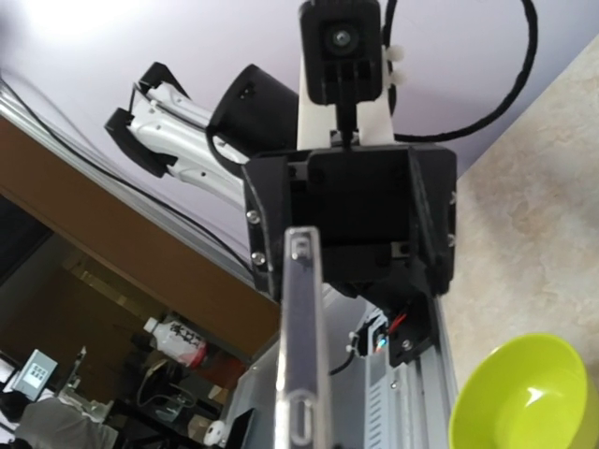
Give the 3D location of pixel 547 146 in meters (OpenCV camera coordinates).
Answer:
(0.300, -0.093, 0.523)

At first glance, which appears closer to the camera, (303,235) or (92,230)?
(303,235)

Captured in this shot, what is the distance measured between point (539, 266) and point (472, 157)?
311 mm

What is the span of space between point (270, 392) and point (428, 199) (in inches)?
27.21

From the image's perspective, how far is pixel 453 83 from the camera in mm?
650

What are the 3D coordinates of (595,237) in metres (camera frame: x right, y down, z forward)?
(0.263, 0.011, 0.377)

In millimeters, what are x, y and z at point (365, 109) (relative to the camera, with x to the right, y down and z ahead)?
(39, -63, 257)

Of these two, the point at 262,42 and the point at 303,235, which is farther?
the point at 262,42

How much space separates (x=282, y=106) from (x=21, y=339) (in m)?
5.672

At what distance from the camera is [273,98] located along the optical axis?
0.313 meters

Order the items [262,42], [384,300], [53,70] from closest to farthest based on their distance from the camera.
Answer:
[384,300], [262,42], [53,70]

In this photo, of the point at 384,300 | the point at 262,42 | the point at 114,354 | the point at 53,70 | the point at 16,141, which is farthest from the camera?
the point at 114,354

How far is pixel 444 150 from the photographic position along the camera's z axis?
0.217 metres

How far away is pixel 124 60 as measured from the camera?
27.19 inches

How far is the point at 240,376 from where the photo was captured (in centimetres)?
101.0

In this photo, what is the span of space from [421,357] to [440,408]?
8.3cm

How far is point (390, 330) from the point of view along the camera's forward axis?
0.567 metres

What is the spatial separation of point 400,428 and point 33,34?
77.1cm

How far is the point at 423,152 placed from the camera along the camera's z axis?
0.710ft

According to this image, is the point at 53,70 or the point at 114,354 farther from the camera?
the point at 114,354

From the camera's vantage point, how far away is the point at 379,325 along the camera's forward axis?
2.066ft

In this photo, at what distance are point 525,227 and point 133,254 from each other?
1481 millimetres

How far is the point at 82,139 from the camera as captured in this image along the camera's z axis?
77.8 centimetres
